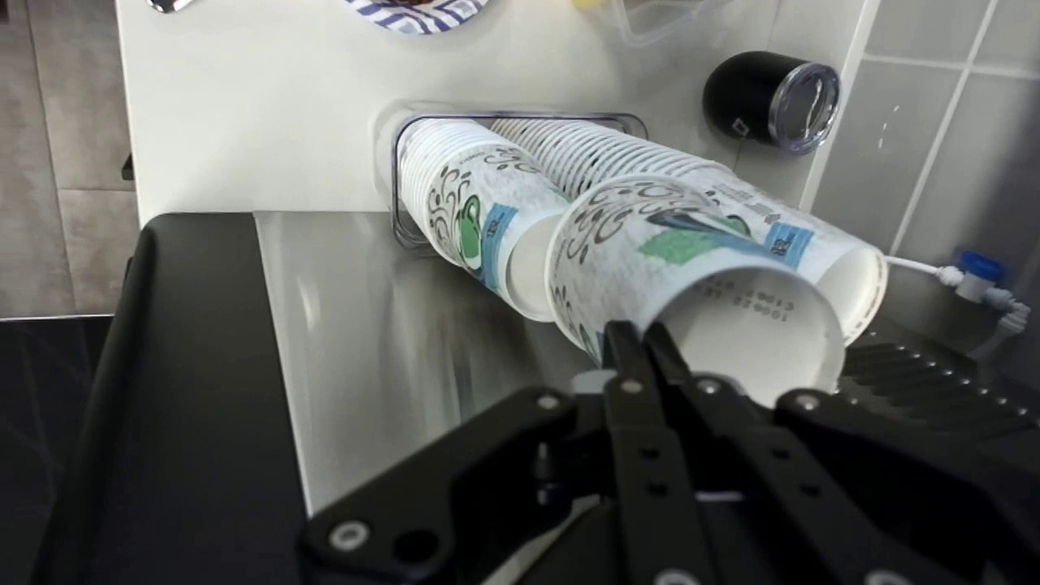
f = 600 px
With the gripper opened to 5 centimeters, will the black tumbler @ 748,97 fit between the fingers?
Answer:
nope
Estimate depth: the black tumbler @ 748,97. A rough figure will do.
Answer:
It's 57 centimeters away.
